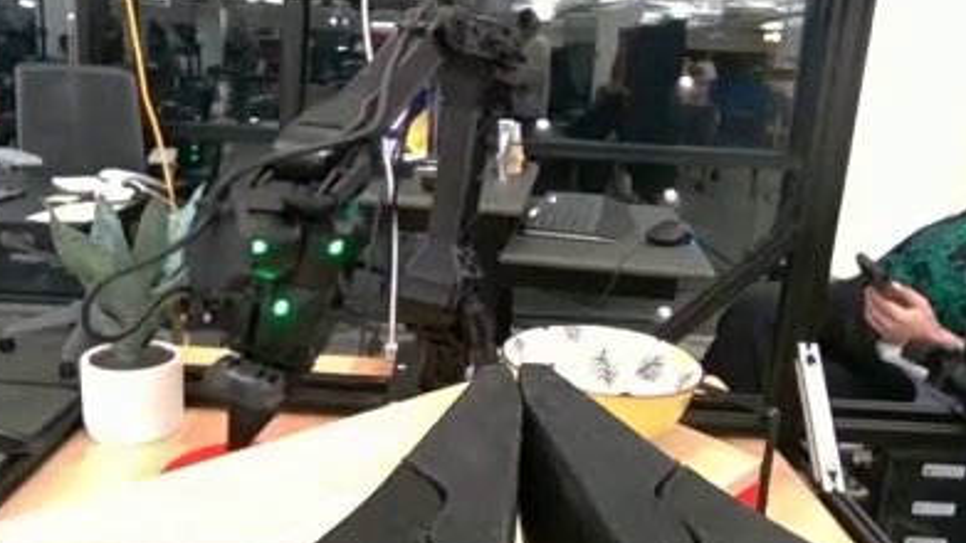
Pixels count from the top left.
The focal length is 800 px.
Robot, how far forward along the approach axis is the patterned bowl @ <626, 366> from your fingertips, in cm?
38.2 cm

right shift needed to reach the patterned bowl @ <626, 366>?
yes

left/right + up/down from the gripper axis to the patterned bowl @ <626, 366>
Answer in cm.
right: 11.0 cm and down: 19.2 cm

